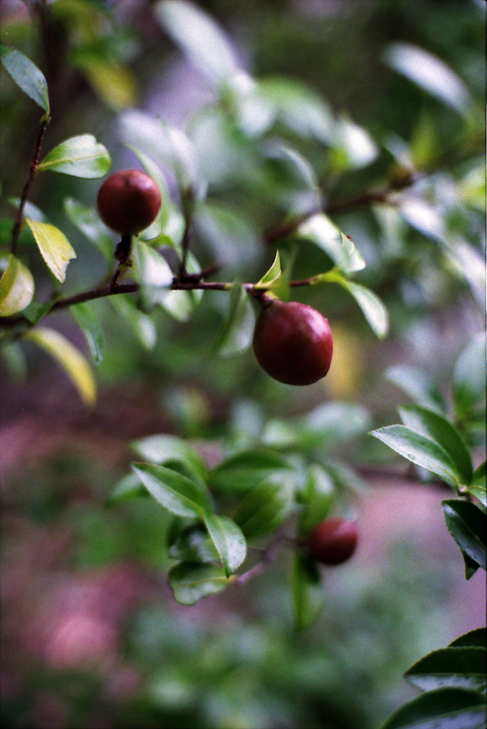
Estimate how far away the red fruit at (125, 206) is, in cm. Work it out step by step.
Edges: (128, 169), (128, 235)
Actual size ~ 2.1 cm
Size in the image = 235 - 169 = 66 px
Focal length ~ 1760 px
Depth = focal length * actual size / size in the image = 1760 * 2.1 / 66 = 56.0 cm
